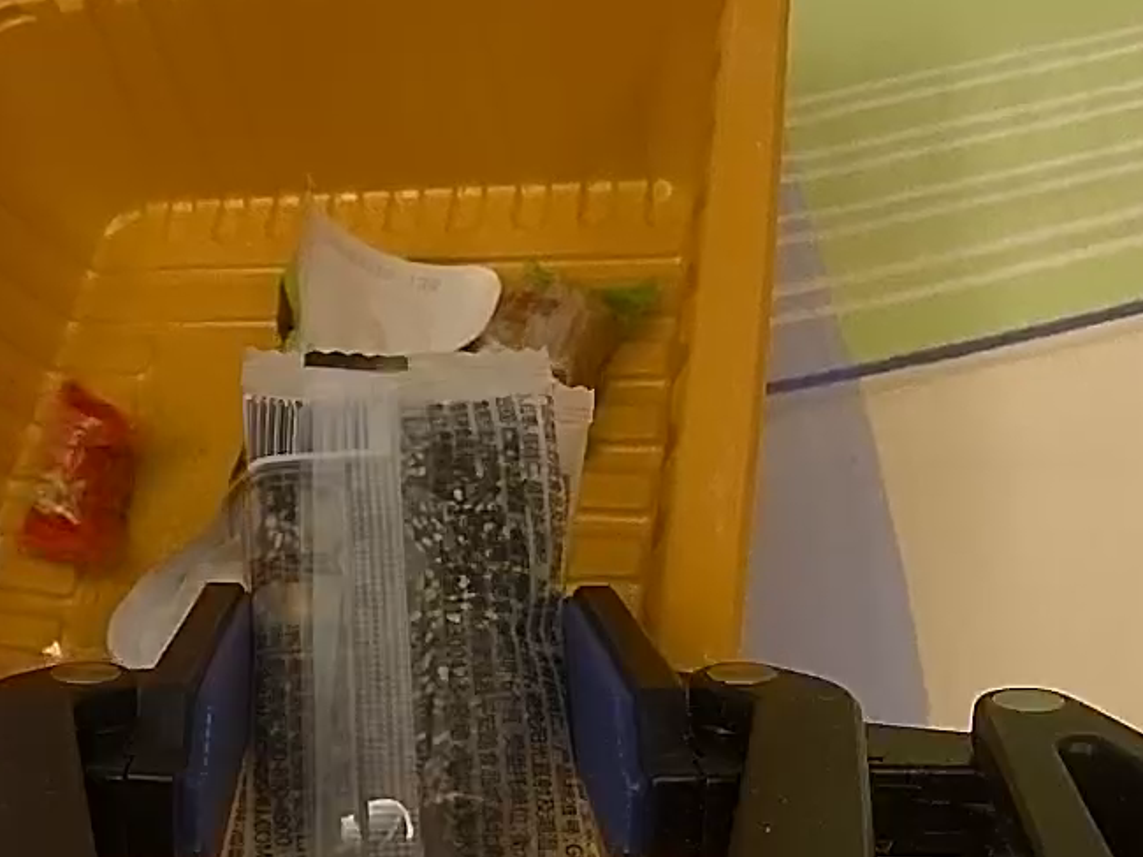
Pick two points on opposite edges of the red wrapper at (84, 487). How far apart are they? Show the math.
Physical size ≈ 3.7 cm
Edge pixels: (65, 561), (107, 403)
Apparent size = sqrt((107 - 65)^2 + (561 - 403)^2) = 163 px
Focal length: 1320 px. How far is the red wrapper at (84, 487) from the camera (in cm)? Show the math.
Distance from the camera = focal length * physical size / apparent size = 1320 * 3.7 / 163 = 30.0 cm
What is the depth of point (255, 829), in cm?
12.6
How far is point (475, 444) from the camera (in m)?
0.150
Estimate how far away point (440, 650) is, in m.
0.135
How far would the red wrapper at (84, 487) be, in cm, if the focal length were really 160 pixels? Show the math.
Distance from the camera = focal length * physical size / apparent size = 160 * 3.7 / 163 = 3.6 cm
